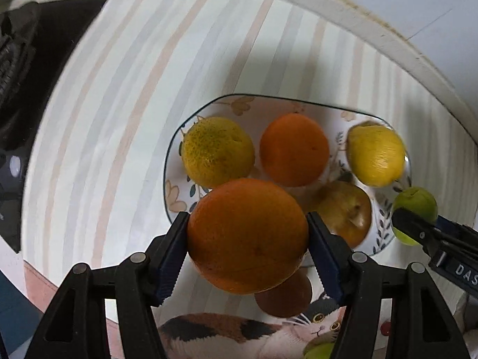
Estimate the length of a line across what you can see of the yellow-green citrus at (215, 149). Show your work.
True span ≈ 5.2 cm
Opposite edges: (182, 161), (250, 138)
Span in the image = √((250 − 182)² + (161 − 138)²) = 72 px
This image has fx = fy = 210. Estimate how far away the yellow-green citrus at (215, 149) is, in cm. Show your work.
Distance = focal length × true span ÷ span in the image = 210 × 5.2 ÷ 72 = 15.2 cm
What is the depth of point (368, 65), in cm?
24.8
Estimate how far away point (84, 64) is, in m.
0.191
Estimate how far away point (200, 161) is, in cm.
14.3
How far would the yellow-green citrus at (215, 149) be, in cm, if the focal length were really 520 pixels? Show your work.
Distance = focal length × true span ÷ span in the image = 520 × 5.2 ÷ 72 = 37.6 cm
